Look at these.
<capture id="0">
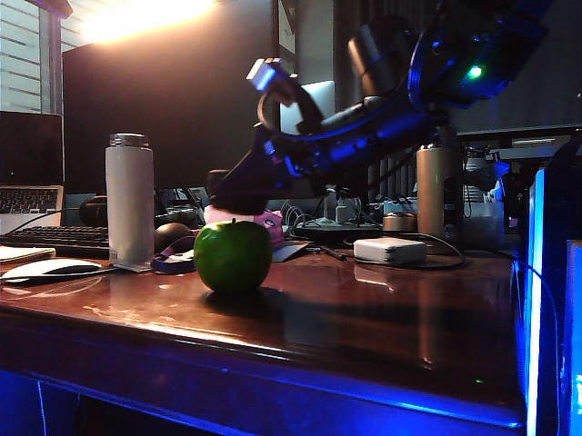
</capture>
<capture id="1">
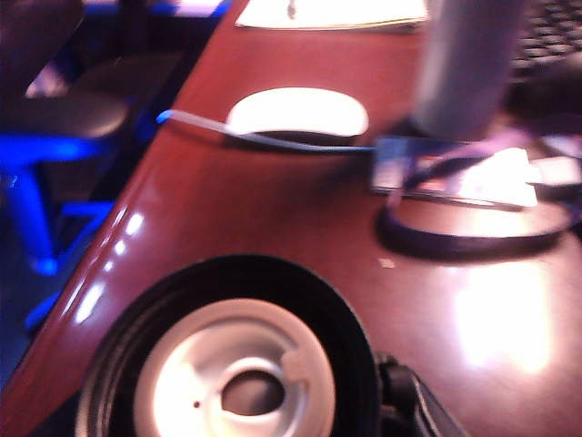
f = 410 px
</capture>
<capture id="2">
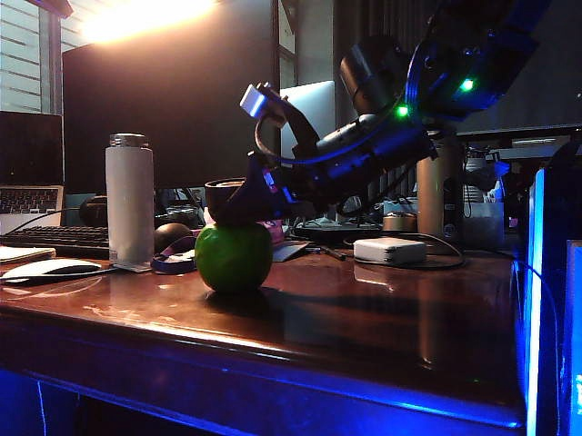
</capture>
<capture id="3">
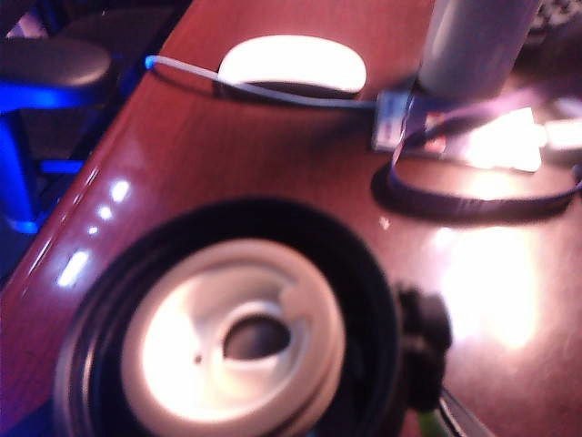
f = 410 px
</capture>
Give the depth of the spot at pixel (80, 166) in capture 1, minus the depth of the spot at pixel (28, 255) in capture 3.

52cm

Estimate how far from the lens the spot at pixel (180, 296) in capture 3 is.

around 8cm

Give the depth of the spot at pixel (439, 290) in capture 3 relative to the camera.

around 21cm

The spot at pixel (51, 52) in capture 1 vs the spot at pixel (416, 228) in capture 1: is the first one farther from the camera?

yes

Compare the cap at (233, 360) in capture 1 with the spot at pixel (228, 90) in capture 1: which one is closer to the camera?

the cap at (233, 360) in capture 1

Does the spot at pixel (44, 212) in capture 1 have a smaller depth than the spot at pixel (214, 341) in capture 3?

no

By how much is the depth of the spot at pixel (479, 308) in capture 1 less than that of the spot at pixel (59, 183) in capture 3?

44cm

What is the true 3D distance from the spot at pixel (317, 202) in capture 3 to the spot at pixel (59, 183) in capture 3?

around 58cm

